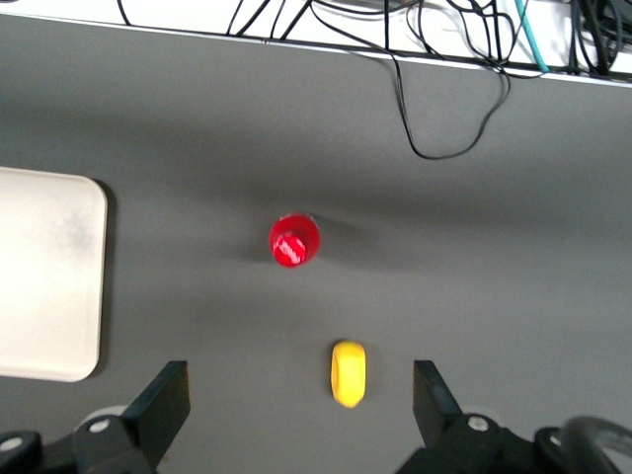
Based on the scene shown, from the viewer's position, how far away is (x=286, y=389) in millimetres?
511

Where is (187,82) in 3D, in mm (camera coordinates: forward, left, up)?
(471, 166, 193)

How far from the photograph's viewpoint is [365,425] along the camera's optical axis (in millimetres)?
519

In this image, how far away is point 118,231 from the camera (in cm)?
48.7

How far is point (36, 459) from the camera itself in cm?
9.1

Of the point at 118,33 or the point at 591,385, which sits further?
the point at 591,385

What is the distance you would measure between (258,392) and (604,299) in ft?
1.593

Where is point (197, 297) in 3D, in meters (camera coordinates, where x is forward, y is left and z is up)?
(0.497, 0.162, -0.079)

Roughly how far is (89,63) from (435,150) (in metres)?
0.447

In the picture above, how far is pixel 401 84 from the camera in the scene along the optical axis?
477mm

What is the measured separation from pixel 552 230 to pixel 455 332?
186 mm

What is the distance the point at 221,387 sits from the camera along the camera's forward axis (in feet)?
1.669

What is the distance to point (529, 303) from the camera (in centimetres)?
50.9

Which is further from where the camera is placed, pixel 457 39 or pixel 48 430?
pixel 48 430

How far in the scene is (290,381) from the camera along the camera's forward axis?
51.0cm

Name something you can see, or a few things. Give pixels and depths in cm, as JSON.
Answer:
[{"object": "round red cap", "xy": [294, 240], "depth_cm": 31.0}]

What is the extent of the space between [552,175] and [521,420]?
0.338 metres
